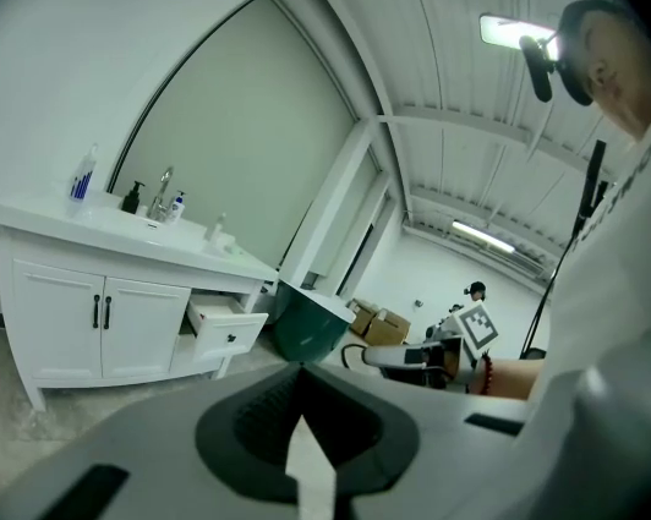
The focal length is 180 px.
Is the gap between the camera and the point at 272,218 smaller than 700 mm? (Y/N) N
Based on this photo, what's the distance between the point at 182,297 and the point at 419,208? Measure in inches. approx. 173.3 in
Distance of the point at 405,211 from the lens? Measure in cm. approx. 408.0 cm
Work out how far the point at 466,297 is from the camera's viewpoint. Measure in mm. approx. 3743 mm
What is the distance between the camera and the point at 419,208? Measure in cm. approx. 387.1 cm
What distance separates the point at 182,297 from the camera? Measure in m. approx. 0.548 m
